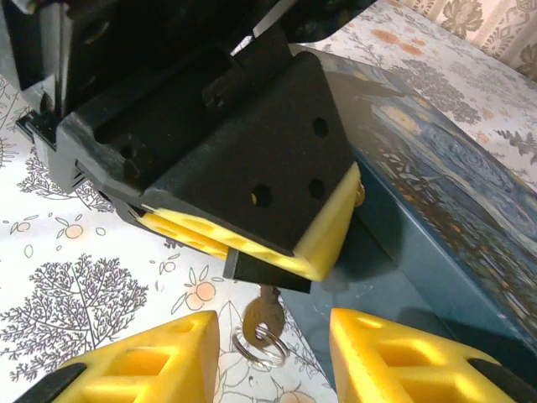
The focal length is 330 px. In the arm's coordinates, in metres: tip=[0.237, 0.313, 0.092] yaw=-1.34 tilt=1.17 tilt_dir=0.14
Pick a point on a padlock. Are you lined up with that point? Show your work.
Padlock: pixel (267, 270)
Spot straight below the gripper: (239, 388)
Gap right in the picture ≈ -0.002 m
Gap up in the picture ≈ 0.018 m
Picture right, in the arm's axes = (cos(yaw), sin(yaw)) = (cos(-1.34), sin(-1.34)) = (0.229, -0.973)
Picture up, in the arm's axes = (-sin(yaw), cos(yaw)) = (0.973, 0.229)
Move = gap right × picture right + gap up × picture up = -0.002 × (0.229, -0.973) + 0.018 × (0.973, 0.229) = (0.017, 0.006) m
Goal = tip + move = (0.237, 0.313) + (0.017, 0.006) = (0.254, 0.319) m
Length of the move = √(0.017² + 0.006²) = 0.018 m
Lined up (within 0.02 m)? 0.018 < 0.02, so yes
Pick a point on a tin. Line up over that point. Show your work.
Tin: pixel (436, 193)
Spot straight below the gripper: (239, 388)
Gap right in the picture ≈ 0.055 m
Gap up in the picture ≈ 0.043 m
Picture right, in the arm's axes = (cos(yaw), sin(yaw)) = (cos(-1.34), sin(-1.34)) = (0.229, -0.973)
Picture up, in the arm's axes = (-sin(yaw), cos(yaw)) = (0.973, 0.229)
Move = gap right × picture right + gap up × picture up = 0.055 × (0.229, -0.973) + 0.043 × (0.973, 0.229) = (0.054, -0.044) m
Goal = tip + move = (0.237, 0.313) + (0.054, -0.044) = (0.291, 0.269) m
Length of the move = √(0.054² + (-0.044)²) = 0.070 m
Lined up already (within 0.02 m)? 0.070 ≥ 0.02, so no
